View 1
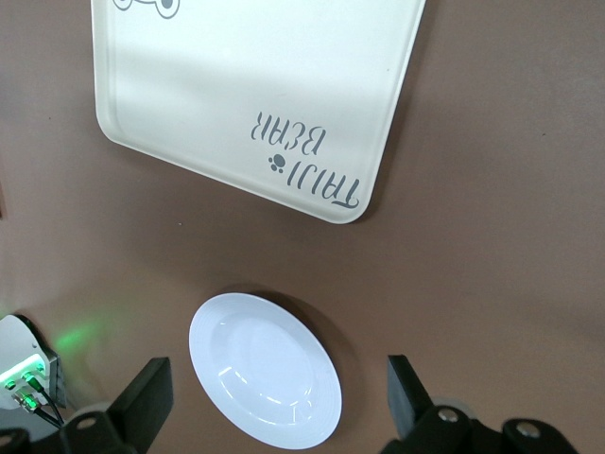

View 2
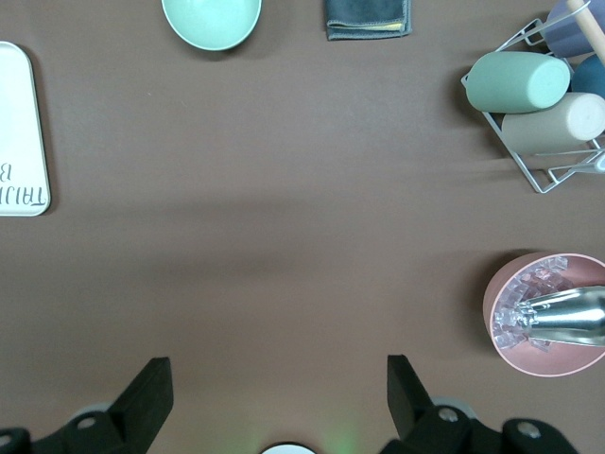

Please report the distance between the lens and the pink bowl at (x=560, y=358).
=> 581 millimeters, roughly.
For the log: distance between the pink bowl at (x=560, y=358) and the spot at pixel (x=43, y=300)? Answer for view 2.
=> ~876 millimeters
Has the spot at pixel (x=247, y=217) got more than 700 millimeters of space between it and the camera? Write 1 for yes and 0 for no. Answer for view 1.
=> 0
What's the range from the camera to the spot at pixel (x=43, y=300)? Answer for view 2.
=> Roughly 638 millimeters from the viewpoint.
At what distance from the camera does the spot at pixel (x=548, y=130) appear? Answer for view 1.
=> 275 millimeters.
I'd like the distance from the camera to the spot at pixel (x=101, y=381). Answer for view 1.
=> Close to 711 millimeters.
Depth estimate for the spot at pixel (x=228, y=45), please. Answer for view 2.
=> I'd say 511 millimeters.
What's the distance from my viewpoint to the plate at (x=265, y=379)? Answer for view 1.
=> The camera is 478 millimeters from the plate at (x=265, y=379).
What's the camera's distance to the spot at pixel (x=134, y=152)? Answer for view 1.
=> 482 millimeters, roughly.
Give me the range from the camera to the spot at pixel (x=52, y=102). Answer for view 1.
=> 529 millimeters or so.
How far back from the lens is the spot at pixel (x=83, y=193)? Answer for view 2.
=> I'd estimate 599 millimeters.
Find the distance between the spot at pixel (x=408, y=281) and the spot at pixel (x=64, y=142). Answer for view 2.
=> Best guess: 608 millimeters.
